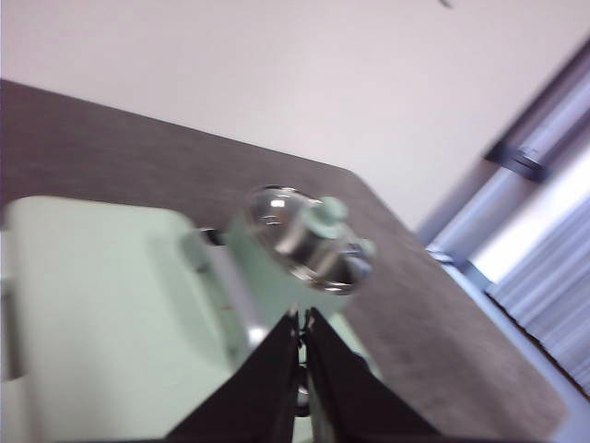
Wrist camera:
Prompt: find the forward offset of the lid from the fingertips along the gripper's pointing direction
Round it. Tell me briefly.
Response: 30 cm along the approach axis.

